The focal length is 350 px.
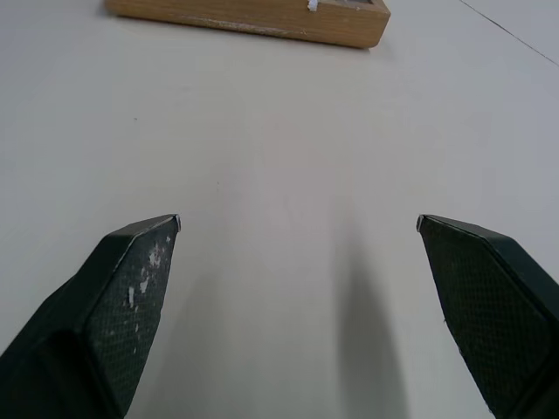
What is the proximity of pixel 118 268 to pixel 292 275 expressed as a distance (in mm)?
68

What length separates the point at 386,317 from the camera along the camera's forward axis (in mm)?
114

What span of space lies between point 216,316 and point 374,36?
0.21m

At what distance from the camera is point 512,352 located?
62 mm

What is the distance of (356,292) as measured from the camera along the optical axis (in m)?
0.12

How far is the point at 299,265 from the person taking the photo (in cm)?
12.3

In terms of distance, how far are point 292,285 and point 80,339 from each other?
74 mm

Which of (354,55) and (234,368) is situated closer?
(234,368)

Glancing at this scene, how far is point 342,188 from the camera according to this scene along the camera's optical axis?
149mm

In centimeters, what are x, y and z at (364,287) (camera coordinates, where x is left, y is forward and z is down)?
(-3.1, 12.1, 2.8)

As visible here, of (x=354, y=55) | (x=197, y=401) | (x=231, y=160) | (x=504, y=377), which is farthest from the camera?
(x=354, y=55)

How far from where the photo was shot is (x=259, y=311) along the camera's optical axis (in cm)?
11.1

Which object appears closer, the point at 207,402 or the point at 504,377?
the point at 504,377

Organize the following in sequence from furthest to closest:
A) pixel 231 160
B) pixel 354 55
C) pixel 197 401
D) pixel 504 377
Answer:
pixel 354 55
pixel 231 160
pixel 197 401
pixel 504 377

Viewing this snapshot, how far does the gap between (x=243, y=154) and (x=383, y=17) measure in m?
0.14

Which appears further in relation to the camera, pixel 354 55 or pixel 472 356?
pixel 354 55

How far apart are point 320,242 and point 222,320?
0.05 m

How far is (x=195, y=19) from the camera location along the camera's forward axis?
223 millimetres

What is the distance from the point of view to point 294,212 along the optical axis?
0.452ft

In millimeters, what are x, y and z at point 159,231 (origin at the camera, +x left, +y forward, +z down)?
(28, 83, 5)

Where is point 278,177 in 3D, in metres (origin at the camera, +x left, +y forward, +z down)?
(-0.001, 0.148, -0.014)

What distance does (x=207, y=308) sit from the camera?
0.11m

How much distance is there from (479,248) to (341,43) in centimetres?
20.6
